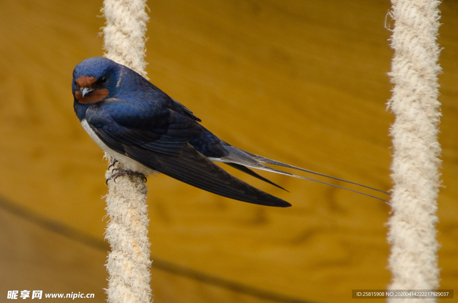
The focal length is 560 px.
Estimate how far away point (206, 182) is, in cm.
28.2
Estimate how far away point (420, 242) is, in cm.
22.2
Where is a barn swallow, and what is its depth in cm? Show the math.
Pixel: (165, 134)
Endpoints: (71, 84), (380, 199)
Size in the image = √((380 − 71)² + (199 − 84)²) = 330 px
Real size ≈ 17.0 cm
Distance from the camera = focal length × real size ÷ size in the image = 560 × 17.0 ÷ 330 = 28.8 cm
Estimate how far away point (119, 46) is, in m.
0.292
